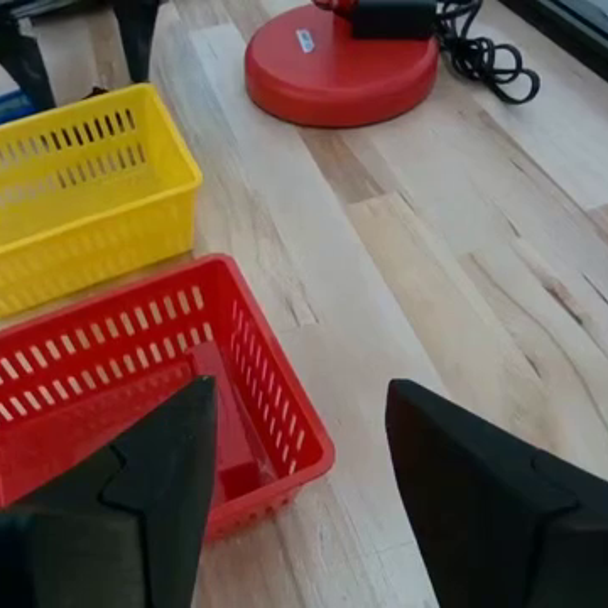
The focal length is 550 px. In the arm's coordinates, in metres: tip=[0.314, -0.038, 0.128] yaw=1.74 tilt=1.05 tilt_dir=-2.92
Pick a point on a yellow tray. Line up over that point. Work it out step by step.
Yellow tray: pixel (51, 203)
Where the gripper would land: (312, 579)
Gap right in the picture ≈ -0.157 m
Gap up in the picture ≈ 0.233 m
Picture right, in the arm's axes = (cos(yaw), sin(yaw)) = (cos(1.74), sin(1.74)) = (-0.168, 0.986)
Picture up, in the arm's axes = (-sin(yaw), cos(yaw)) = (-0.986, -0.168)
Move = gap right * picture right + gap up * picture up = -0.157 * (-0.168, 0.986) + 0.233 * (-0.986, -0.168) = (-0.203, -0.194) m
Target = tip + move = (0.314, -0.038) + (-0.203, -0.194) = (0.111, -0.232) m
Distance to move = sqrt((-0.203)^2 + (-0.194)^2) = 0.281 m
Lined up before moving (within 0.02 m)? 0.281 >= 0.02, so no
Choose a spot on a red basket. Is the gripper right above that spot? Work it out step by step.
Red basket: pixel (21, 399)
Where the gripper would land: (312, 579)
Gap right in the picture ≈ -0.132 m
Gap up in the picture ≈ 0.076 m
Picture right, in the arm's axes = (cos(yaw), sin(yaw)) = (cos(1.74), sin(1.74)) = (-0.168, 0.986)
Picture up, in the arm's axes = (-sin(yaw), cos(yaw)) = (-0.986, -0.168)
Move = gap right * picture right + gap up * picture up = -0.132 * (-0.168, 0.986) + 0.076 * (-0.986, -0.168) = (-0.053, -0.143) m
Target = tip + move = (0.314, -0.038) + (-0.053, -0.143) = (0.261, -0.181) m
Distance to move = sqrt((-0.053)^2 + (-0.143)^2) = 0.153 m
Lined up (within 0.02 m)? 0.153 >= 0.02, so no
